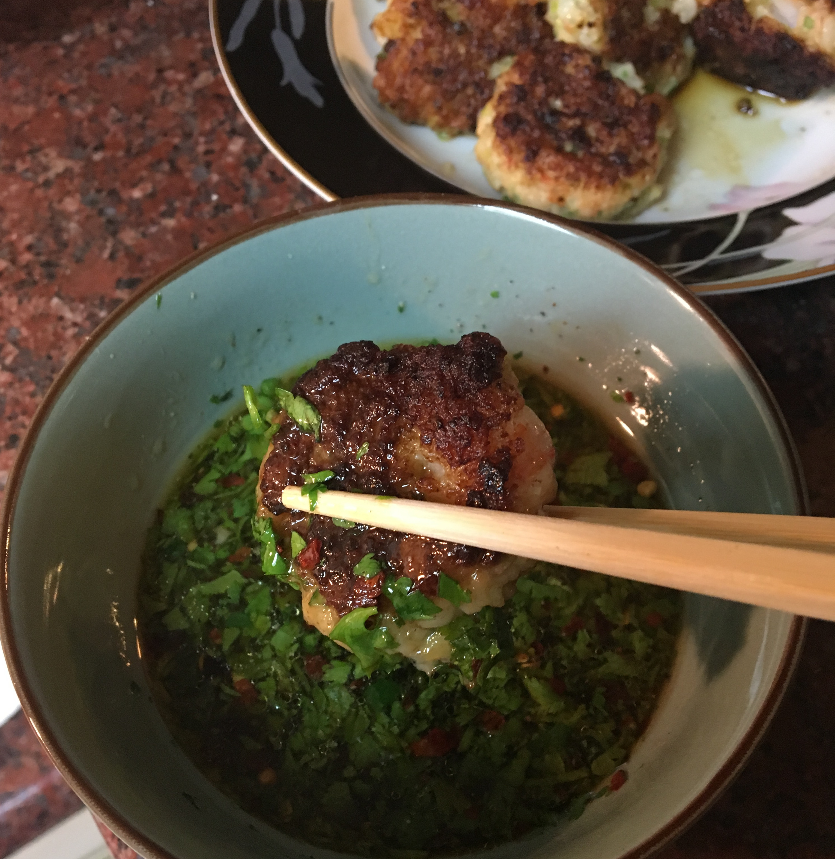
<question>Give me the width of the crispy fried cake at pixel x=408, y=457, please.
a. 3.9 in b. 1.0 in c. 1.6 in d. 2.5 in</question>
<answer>d. 2.5 in</answer>
